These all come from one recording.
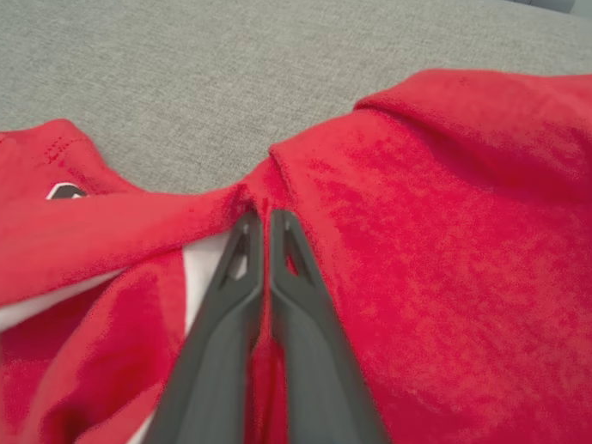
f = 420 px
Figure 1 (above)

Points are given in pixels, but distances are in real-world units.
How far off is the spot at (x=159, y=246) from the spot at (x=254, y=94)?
The segment joining the spot at (x=254, y=94) and the spot at (x=159, y=246) has a length of 10.8 centimeters.
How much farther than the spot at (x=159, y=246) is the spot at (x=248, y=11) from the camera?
From the camera, the spot at (x=248, y=11) is more distant than the spot at (x=159, y=246) by 13.0 centimeters.
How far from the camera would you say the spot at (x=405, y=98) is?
The estimated depth of the spot at (x=405, y=98) from the camera is 11.7 centimeters.
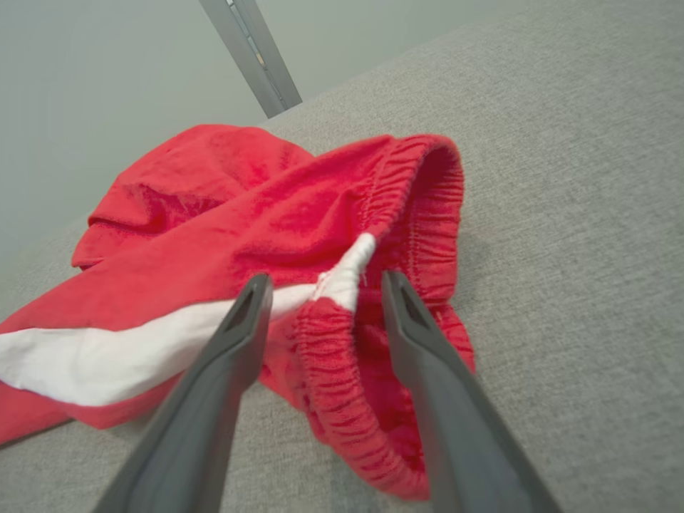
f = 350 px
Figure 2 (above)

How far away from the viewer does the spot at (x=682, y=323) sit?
From the look of it, the spot at (x=682, y=323) is 11.1 centimeters from the camera.
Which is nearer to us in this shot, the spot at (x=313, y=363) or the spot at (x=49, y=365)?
In this photo, of the spot at (x=313, y=363) and the spot at (x=49, y=365), the one closer to the camera is the spot at (x=313, y=363).
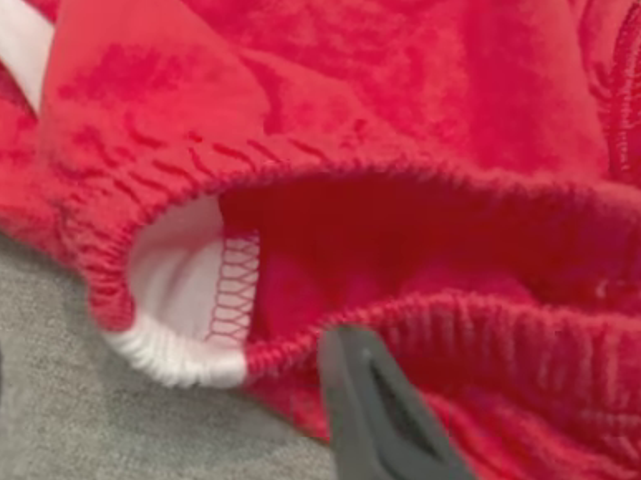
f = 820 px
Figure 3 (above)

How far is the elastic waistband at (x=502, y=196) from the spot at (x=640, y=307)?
Going straight from the elastic waistband at (x=502, y=196) to the spot at (x=640, y=307) covers 3.6 centimeters.
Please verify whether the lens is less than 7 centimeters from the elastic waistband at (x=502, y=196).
No
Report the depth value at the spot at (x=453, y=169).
The z-distance from the camera to the spot at (x=453, y=169) is 13.6 centimeters.
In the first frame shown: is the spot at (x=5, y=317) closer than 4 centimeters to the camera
No
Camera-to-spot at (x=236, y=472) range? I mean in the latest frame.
The distance from the camera to the spot at (x=236, y=472) comes out to 13.6 centimeters.
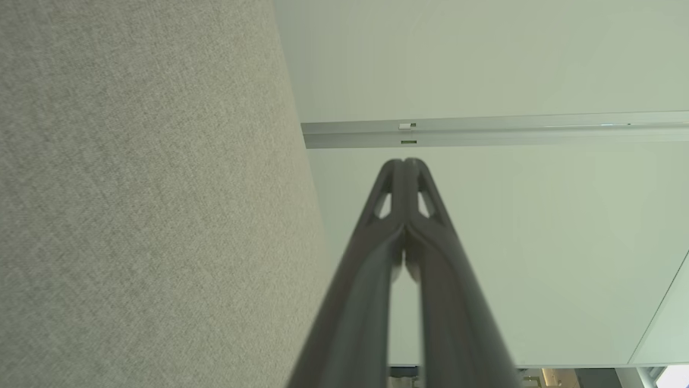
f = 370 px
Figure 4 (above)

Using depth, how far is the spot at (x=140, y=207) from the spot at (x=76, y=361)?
The Euclidean distance from the spot at (x=140, y=207) to the spot at (x=76, y=361) measures 7.2 centimeters.
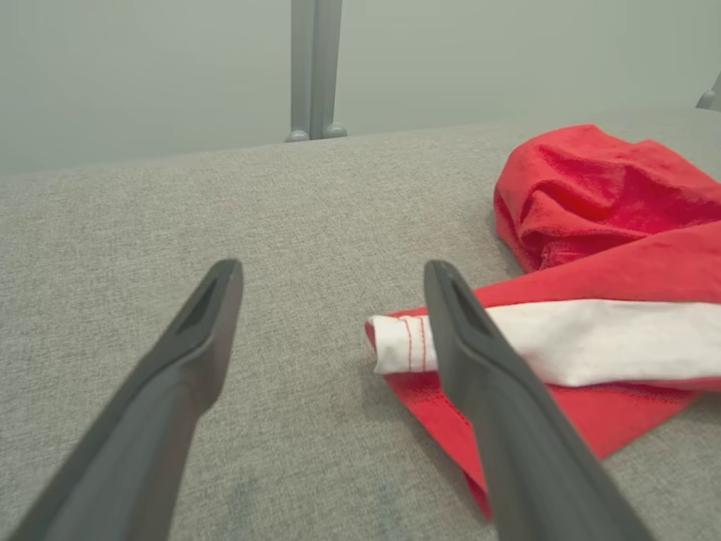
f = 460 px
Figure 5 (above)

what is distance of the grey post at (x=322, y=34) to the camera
The camera sees the grey post at (x=322, y=34) at a depth of 61.4 centimeters.
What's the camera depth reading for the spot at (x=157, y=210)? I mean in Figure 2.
The scene depth at the spot at (x=157, y=210) is 19.7 centimeters.
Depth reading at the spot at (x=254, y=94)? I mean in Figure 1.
From where the picture was taken, the spot at (x=254, y=94) is about 18.0 centimeters away.
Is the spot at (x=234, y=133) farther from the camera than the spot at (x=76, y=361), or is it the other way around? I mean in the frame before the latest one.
In terms of distance to the camera, between the spot at (x=234, y=133) and the spot at (x=76, y=361) the larger belongs to the spot at (x=234, y=133).
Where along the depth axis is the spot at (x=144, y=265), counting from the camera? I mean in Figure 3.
From the lens, the spot at (x=144, y=265) is about 13.0 centimeters away.
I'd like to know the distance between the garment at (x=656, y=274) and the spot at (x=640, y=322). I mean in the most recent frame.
A straight line from the garment at (x=656, y=274) to the spot at (x=640, y=322) would be 2.5 centimeters long.
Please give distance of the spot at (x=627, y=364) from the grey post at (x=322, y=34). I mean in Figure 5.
A straight line from the spot at (x=627, y=364) to the grey post at (x=322, y=34) would be 58.4 centimeters long.
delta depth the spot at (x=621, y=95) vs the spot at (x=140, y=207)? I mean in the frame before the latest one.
Behind the spot at (x=140, y=207), at a greater camera distance, sits the spot at (x=621, y=95), by 44.5 centimeters.
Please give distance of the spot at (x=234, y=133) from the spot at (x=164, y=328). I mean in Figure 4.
The estimated distance from the spot at (x=164, y=328) to the spot at (x=234, y=133) is 13.8 centimeters.
